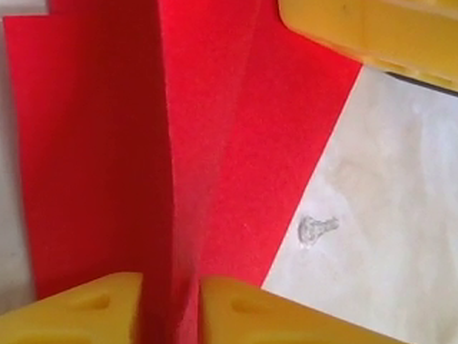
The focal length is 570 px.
horizontal and vertical TCP correction for the red paper at (x=179, y=115): right 0.1 cm; up 2.3 cm
